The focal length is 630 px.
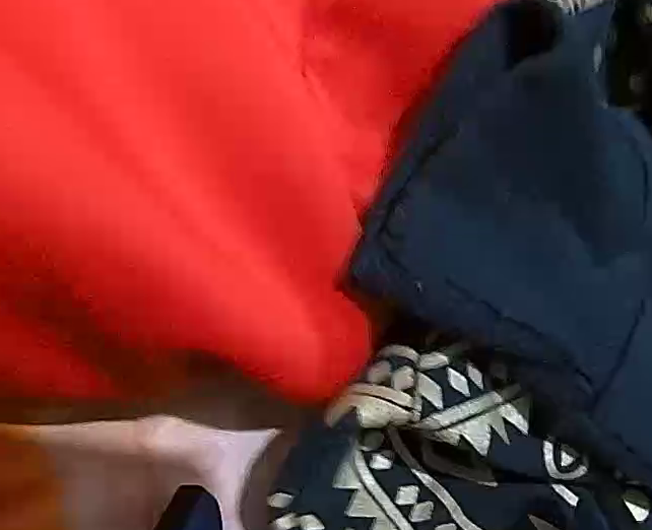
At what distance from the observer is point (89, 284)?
0.086 m

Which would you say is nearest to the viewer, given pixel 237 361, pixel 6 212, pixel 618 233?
pixel 6 212

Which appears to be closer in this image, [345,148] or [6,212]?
[6,212]

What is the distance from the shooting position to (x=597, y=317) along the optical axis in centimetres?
11.6

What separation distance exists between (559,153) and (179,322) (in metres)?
0.080

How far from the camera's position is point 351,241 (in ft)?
0.377

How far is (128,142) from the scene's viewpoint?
0.096m

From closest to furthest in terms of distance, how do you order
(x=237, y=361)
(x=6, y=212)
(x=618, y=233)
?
(x=6, y=212) → (x=237, y=361) → (x=618, y=233)

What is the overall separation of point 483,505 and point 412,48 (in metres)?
0.099

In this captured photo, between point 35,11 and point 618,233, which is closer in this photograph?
point 35,11

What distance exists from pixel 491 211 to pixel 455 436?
42 mm

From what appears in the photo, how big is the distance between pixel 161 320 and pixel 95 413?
0.148 ft

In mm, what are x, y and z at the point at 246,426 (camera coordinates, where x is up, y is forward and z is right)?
(-36, 135, -18)

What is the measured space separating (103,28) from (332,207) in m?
0.054

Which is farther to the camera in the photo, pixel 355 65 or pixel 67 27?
pixel 355 65

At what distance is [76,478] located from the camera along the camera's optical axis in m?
0.114

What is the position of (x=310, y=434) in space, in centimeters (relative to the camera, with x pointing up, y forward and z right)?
(-3.2, 11.4, -0.3)

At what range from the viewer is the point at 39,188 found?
0.266ft

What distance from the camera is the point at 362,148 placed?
0.125 meters

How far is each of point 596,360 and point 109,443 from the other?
10.1 centimetres

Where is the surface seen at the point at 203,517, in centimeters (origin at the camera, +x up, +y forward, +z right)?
(-4.2, 9.9, -2.2)

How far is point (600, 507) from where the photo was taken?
0.089 meters

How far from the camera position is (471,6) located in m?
0.135
